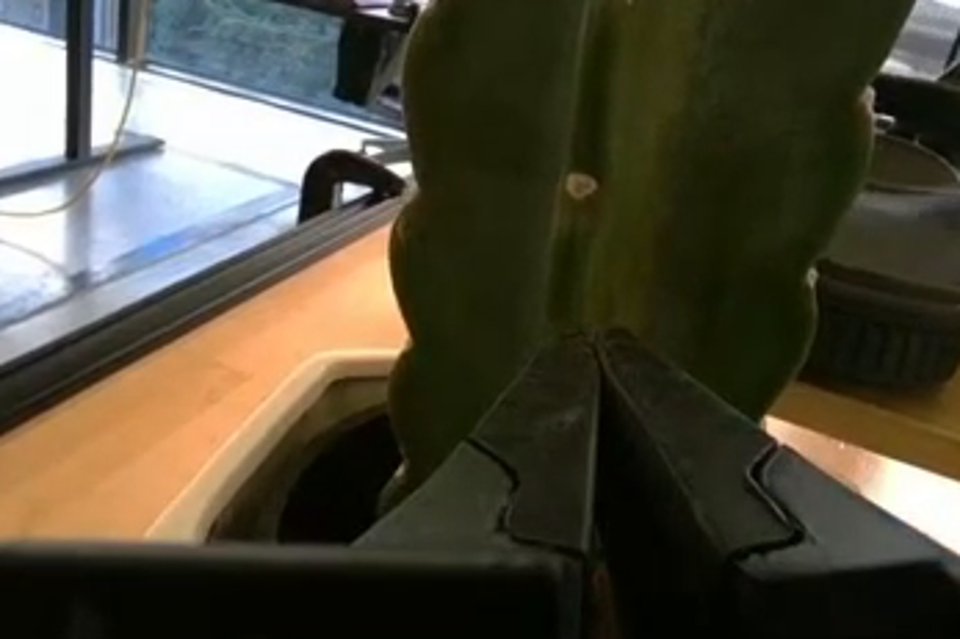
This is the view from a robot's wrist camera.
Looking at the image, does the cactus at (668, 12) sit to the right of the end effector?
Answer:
yes
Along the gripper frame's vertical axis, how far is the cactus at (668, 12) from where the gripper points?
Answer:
It's 4.1 cm up in the gripper's frame.
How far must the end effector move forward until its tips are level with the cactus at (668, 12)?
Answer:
Looks like 1.8 cm.
